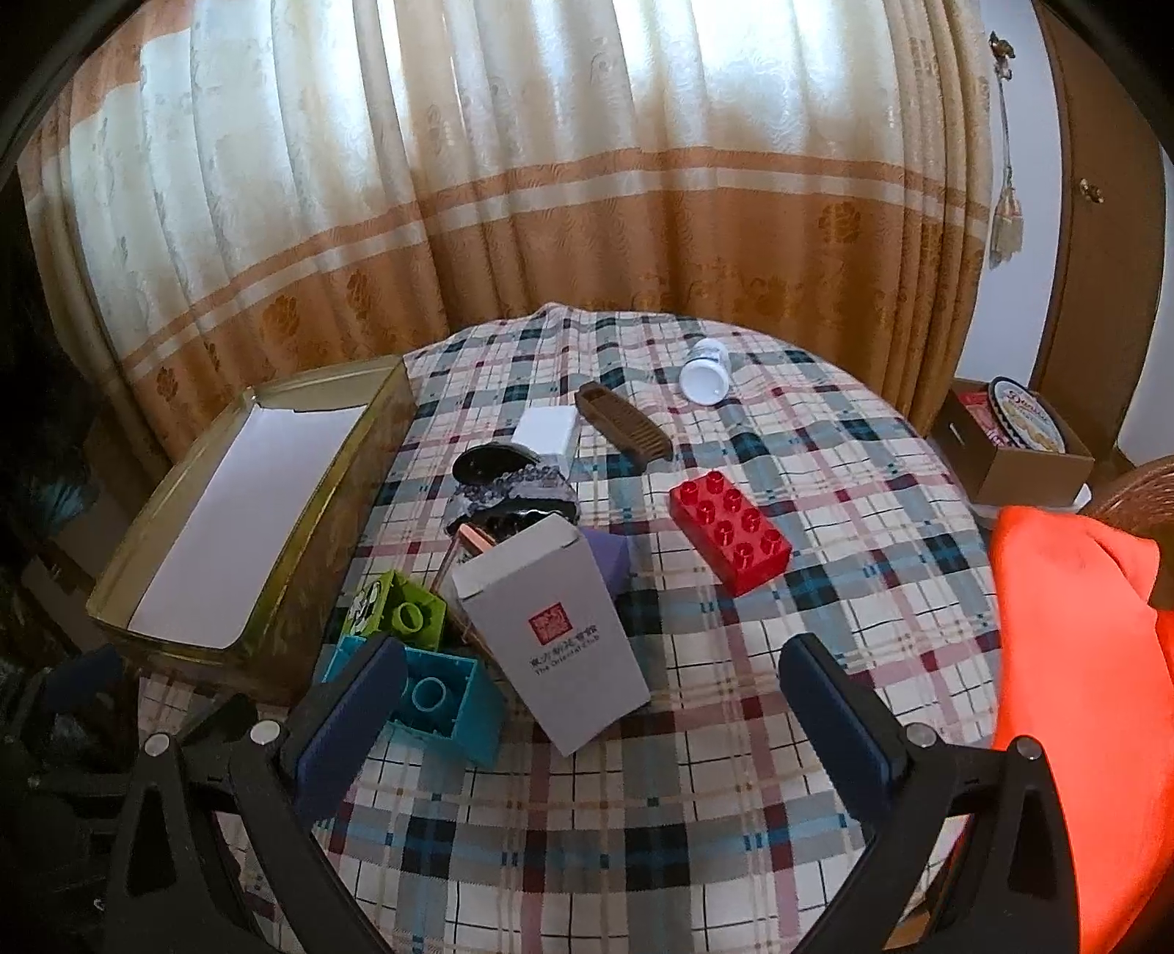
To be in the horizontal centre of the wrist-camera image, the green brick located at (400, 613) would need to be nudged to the right.
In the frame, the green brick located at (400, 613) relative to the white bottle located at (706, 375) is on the left.
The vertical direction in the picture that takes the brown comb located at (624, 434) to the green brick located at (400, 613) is down.
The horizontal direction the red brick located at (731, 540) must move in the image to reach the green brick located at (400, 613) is left.
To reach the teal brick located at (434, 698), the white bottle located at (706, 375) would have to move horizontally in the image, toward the left.
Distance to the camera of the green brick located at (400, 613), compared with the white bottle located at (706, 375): closer.
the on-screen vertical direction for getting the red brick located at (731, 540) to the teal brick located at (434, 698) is down
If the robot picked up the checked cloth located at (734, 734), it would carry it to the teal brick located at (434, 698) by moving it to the left in the frame.
